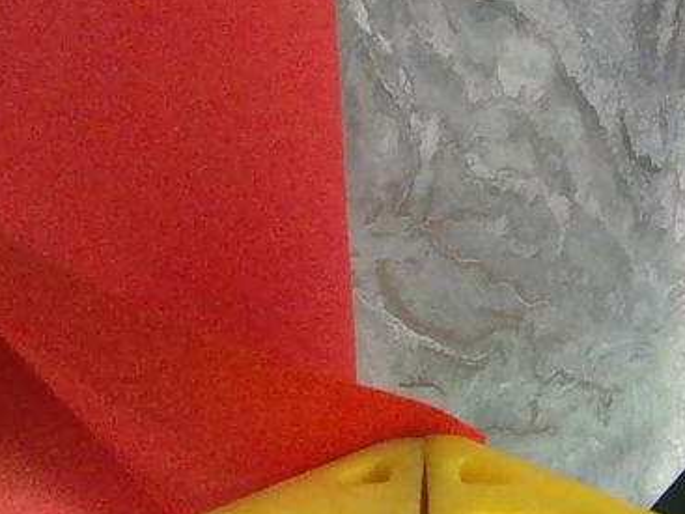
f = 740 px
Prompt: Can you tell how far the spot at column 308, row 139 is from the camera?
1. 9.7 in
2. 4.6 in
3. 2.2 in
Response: 2.

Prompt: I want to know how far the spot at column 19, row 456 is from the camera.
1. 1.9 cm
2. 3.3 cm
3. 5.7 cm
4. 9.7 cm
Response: 4.

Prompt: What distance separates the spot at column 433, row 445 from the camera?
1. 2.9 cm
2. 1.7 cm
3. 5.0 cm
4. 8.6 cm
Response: 4.

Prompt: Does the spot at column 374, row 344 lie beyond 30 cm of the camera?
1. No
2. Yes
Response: 1.

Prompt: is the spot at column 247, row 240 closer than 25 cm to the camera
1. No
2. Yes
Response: 2.

